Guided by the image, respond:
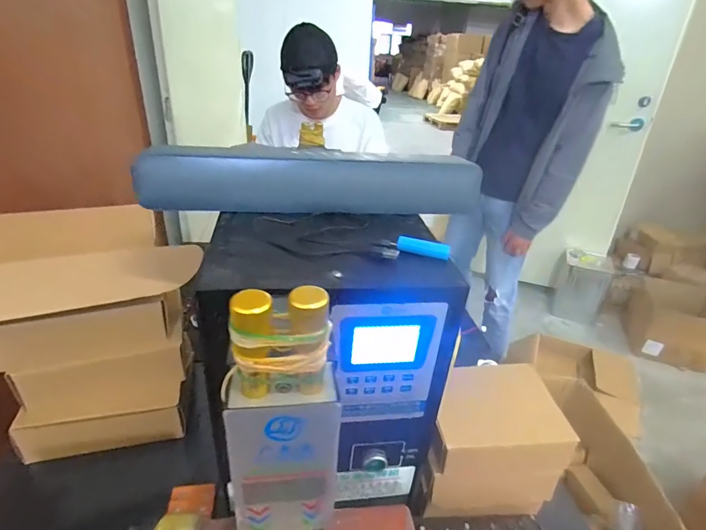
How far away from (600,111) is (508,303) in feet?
2.337

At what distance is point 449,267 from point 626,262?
236.8cm

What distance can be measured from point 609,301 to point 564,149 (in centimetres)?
129.1

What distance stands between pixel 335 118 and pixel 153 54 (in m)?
0.644

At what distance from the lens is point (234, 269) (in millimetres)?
351

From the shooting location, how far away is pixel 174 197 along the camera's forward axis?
44.5 centimetres

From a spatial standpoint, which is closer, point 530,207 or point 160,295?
point 160,295

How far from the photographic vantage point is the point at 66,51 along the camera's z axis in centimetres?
108.7

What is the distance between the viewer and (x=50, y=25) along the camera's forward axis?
102.7cm

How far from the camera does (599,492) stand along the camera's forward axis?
3.135 ft

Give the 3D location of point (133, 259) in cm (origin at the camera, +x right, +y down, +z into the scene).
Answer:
(-28.0, -0.7, 52.2)

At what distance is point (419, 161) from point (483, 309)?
132.3 centimetres

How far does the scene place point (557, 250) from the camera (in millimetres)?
2238

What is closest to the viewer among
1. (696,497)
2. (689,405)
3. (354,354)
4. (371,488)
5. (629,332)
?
(354,354)

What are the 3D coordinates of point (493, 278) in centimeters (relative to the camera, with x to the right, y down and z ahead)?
(53.5, 5.2, 156.2)

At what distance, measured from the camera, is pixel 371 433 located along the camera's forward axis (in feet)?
1.477

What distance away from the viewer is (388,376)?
0.408 m

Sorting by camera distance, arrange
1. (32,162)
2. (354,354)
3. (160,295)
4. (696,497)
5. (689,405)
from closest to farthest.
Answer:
(354,354) → (160,295) → (32,162) → (696,497) → (689,405)

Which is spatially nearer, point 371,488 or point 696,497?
point 371,488

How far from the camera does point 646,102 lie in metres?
1.822

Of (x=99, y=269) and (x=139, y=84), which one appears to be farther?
(x=139, y=84)

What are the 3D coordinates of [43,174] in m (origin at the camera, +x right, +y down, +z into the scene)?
(-0.819, -0.240, 1.083)

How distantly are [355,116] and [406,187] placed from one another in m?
0.989
